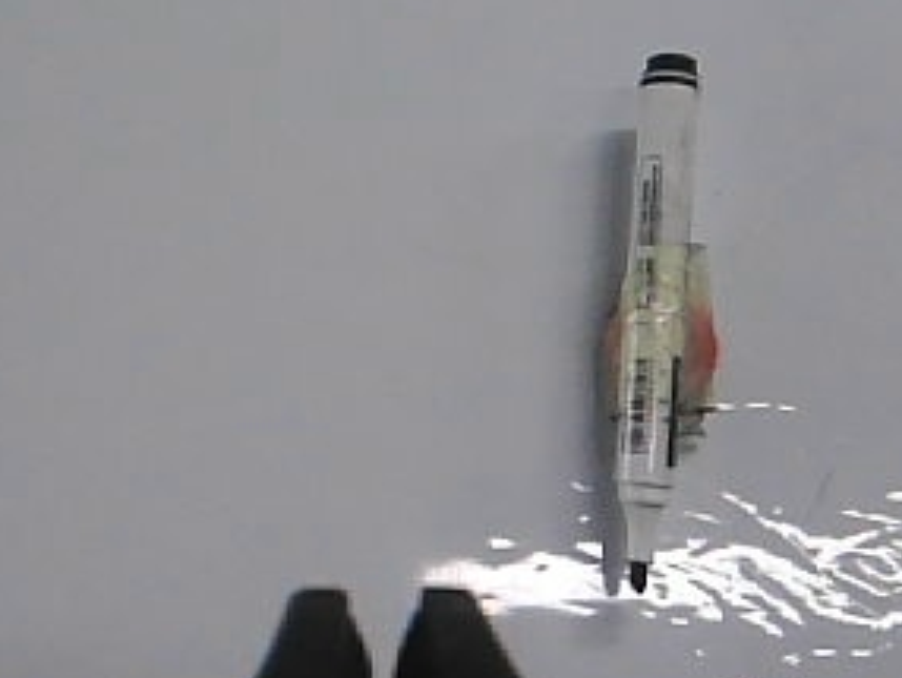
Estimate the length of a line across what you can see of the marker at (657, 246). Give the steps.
Physical size ≈ 13.5 cm
Endpoints: (644, 588), (665, 55)
Apparent size = √((665 - 644)² + (588 - 55)²) = 533 px
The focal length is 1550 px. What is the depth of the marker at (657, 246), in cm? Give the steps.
Distance = focal length × physical size / apparent size = 1550 × 13.5 / 533 = 39.3 cm
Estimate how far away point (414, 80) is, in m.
0.429
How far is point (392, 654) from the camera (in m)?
0.100
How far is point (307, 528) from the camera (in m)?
0.398
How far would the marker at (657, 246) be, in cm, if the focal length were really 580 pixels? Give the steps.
Distance = focal length × physical size / apparent size = 580 × 13.5 / 533 = 14.7 cm
